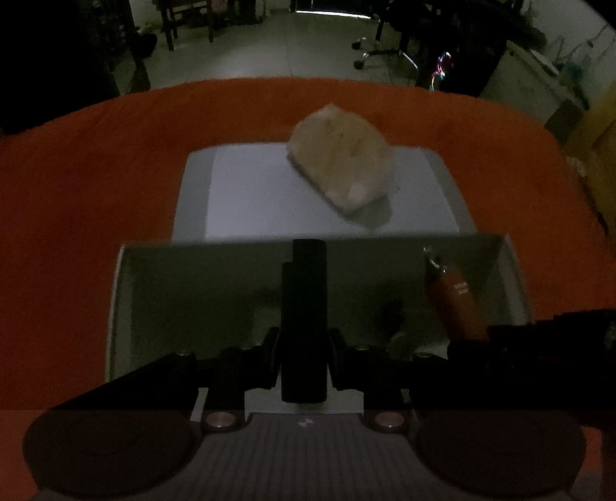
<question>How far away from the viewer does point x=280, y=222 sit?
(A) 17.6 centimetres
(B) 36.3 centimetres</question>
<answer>B</answer>
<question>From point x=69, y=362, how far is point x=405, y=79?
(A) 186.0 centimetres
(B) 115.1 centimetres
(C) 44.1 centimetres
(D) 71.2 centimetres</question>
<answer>A</answer>
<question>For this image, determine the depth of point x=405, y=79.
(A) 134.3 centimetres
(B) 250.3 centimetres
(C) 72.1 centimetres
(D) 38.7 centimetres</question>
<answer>A</answer>
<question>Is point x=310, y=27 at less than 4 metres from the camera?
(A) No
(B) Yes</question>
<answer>B</answer>
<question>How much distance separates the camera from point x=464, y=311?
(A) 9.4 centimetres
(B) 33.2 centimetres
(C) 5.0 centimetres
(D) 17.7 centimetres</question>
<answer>D</answer>
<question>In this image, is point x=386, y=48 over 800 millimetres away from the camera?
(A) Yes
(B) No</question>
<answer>A</answer>
